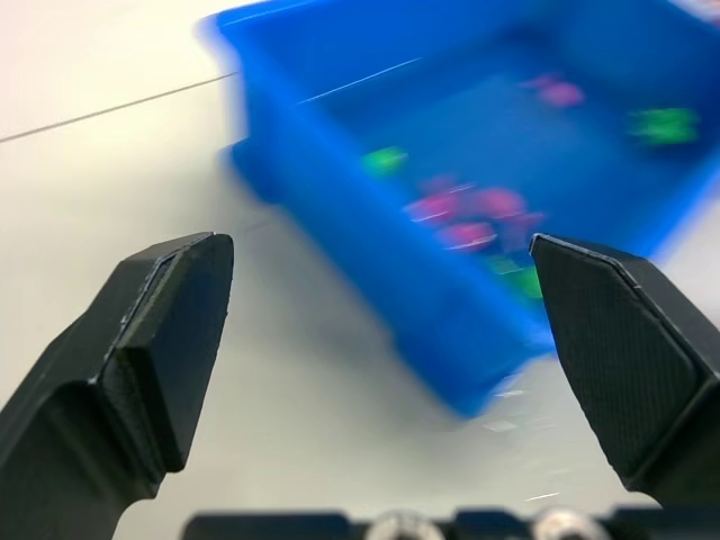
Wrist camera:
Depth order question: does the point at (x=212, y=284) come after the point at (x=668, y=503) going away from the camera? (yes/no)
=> yes
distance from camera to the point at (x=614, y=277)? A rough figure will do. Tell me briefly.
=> Maybe 7 centimetres.
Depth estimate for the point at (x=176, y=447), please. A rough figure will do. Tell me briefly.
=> It's roughly 7 centimetres from the lens.
